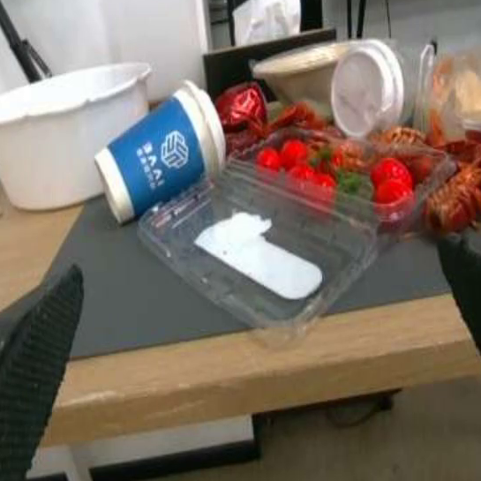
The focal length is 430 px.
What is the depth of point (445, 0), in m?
2.720
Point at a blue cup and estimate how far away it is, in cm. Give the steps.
Position in the image: (164, 154)
Endpoints: (103, 181), (218, 118)
Size in pixels = √((218 − 103)² + (181 − 118)²) = 131 px
Real size ≈ 11.8 cm
Depth = focal length × real size / size in pixels = 430 × 11.8 / 131 = 38.7 cm
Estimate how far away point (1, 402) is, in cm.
8.0
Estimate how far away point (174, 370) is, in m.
0.245
